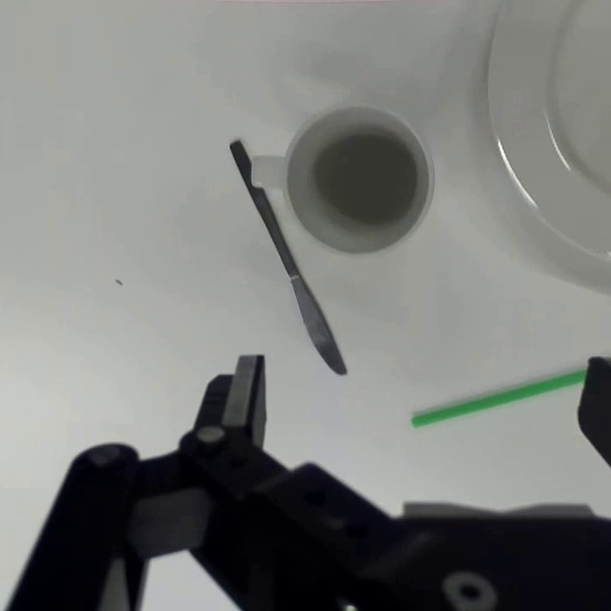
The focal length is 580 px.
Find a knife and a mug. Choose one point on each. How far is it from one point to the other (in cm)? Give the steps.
Knife: at (312, 315), depth ~ 46.9 cm
Mug: at (354, 172), depth ~ 42.0 cm
Offset across the image ~ 10.8 cm
Depth offset = 46.9 - 42.0 = 4.9 cm
Straight-line distance = sqrt(offset across the image**2 + depth offset**2) = sqrt(10.8**2 + 4.9**2) = 11.9 cm
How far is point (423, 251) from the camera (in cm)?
44.0
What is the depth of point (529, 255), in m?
0.425
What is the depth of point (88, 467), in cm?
10.6
